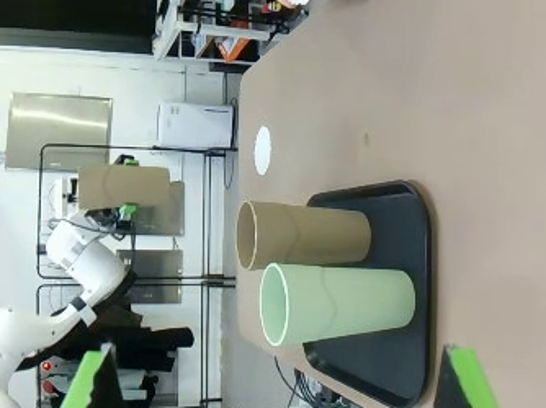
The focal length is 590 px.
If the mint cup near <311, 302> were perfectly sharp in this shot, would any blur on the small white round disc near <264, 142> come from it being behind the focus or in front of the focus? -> behind the focus
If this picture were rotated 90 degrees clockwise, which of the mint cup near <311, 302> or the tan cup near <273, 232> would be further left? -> the mint cup
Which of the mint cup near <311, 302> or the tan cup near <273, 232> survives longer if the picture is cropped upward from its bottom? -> the tan cup
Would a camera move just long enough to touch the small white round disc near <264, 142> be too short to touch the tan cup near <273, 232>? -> no
